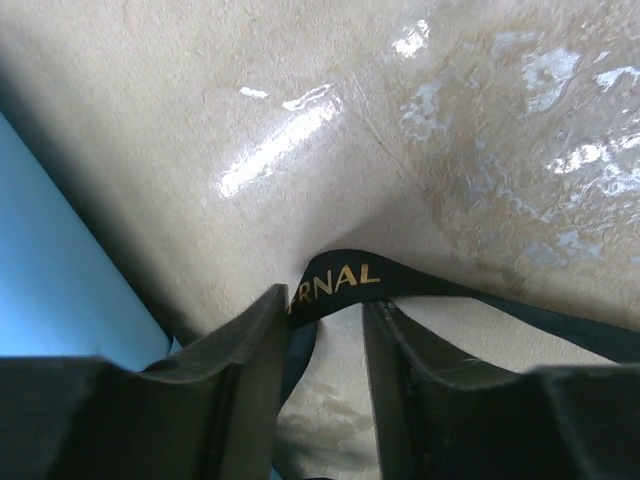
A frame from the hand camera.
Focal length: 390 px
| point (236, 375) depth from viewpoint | 7.1 cm. |
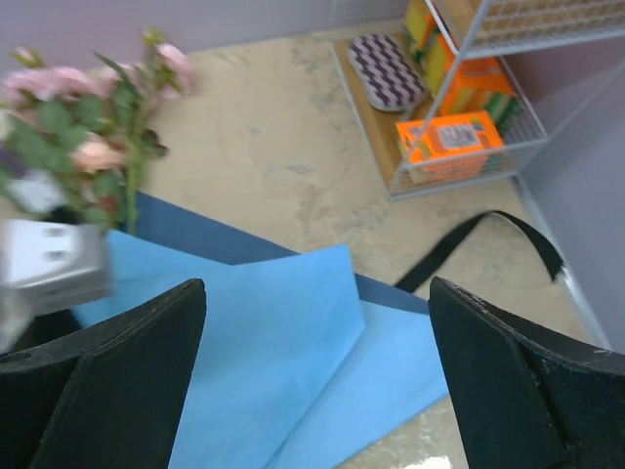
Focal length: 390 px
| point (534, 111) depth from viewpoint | 52.2 cm. |
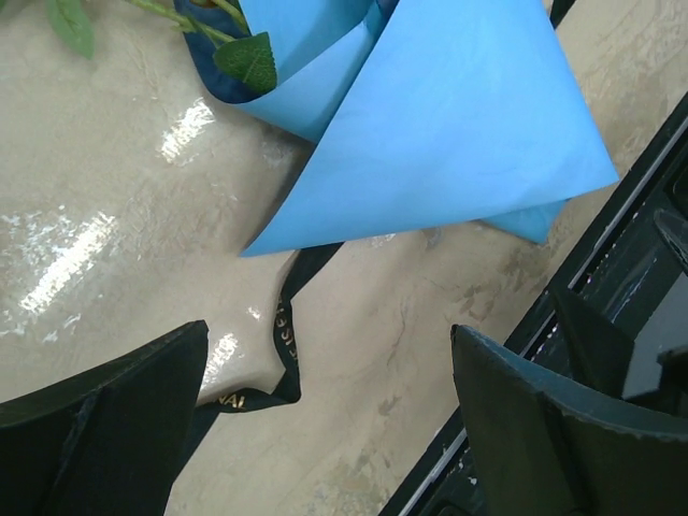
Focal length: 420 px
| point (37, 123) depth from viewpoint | 25.2 cm. |
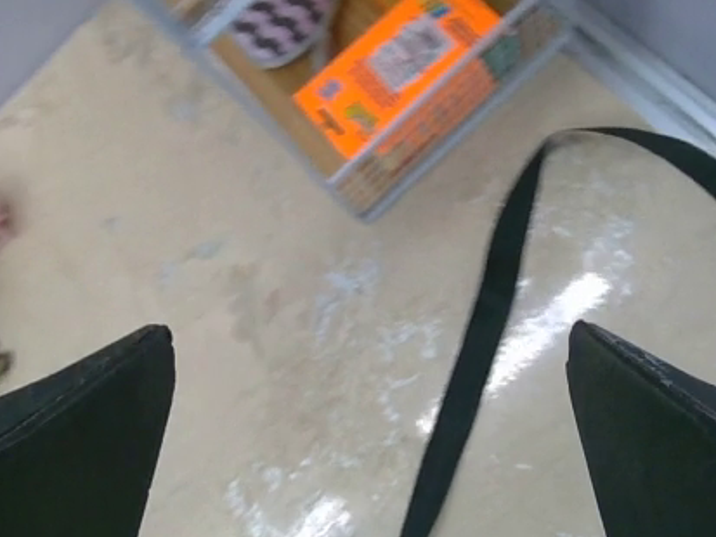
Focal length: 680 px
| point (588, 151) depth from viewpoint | 44.7 cm. |
